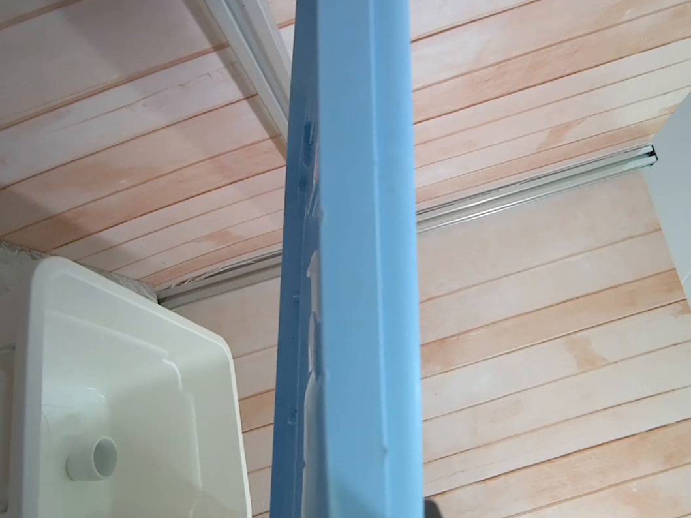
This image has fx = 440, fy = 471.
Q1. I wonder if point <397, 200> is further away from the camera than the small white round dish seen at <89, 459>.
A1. no

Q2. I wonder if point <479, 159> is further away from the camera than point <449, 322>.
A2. no

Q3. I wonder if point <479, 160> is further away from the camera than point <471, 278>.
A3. no

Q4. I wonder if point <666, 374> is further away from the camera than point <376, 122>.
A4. yes

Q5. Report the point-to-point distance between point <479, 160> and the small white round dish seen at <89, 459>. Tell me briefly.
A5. Best guess: 642 millimeters.

